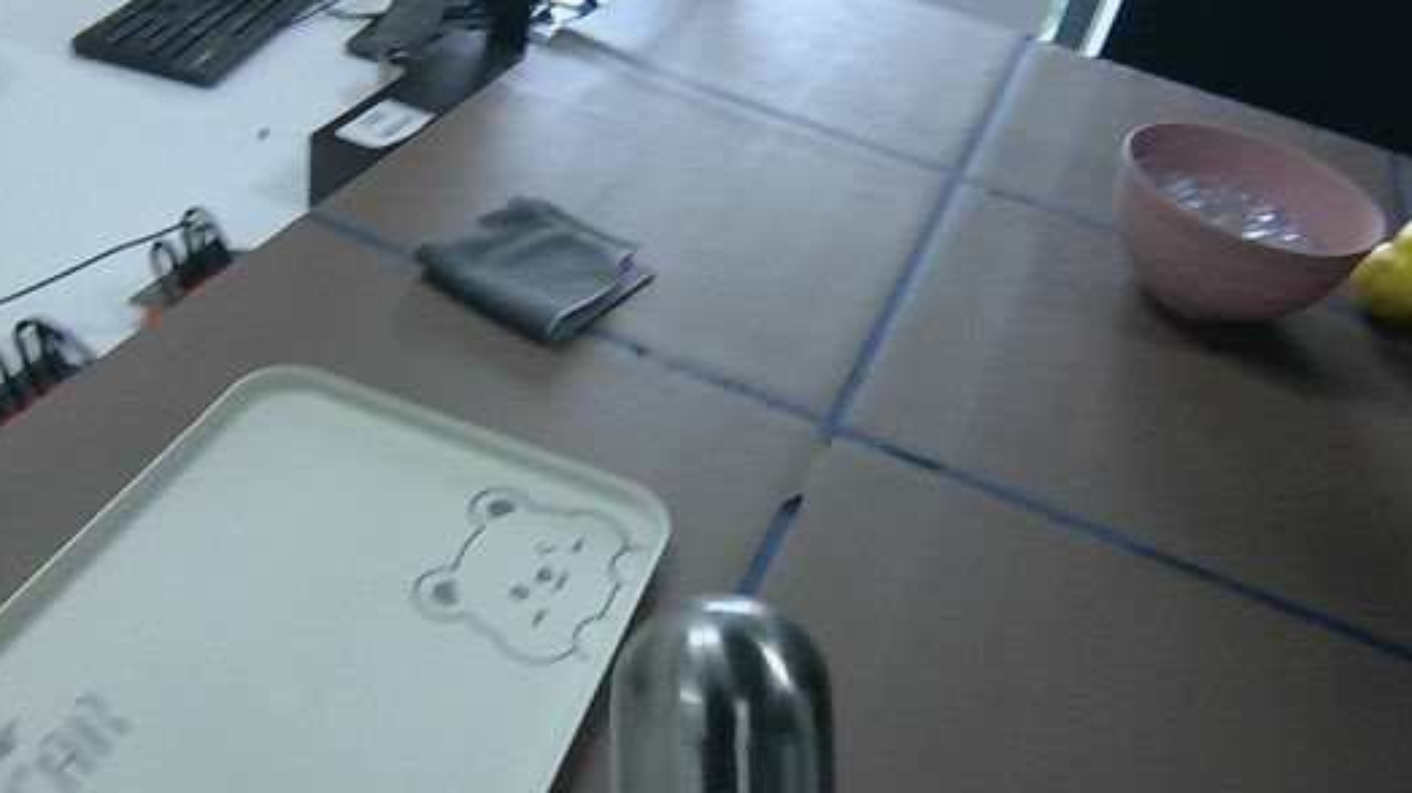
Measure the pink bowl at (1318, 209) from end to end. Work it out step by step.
Actual size ~ 16.0 cm
Edge pixels: (1117, 209), (1373, 246)
Apparent size = sqrt((1373 - 1117)**2 + (246 - 209)**2) = 259 px
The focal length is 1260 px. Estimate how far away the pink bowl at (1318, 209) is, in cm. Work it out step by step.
Distance from the camera = focal length * actual size / apparent size = 1260 * 16.0 / 259 = 77.8 cm
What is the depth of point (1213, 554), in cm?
68.9
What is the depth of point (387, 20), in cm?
109.3
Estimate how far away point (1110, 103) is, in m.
1.069
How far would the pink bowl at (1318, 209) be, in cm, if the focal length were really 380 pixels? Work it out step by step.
Distance from the camera = focal length * actual size / apparent size = 380 * 16.0 / 259 = 23.5 cm
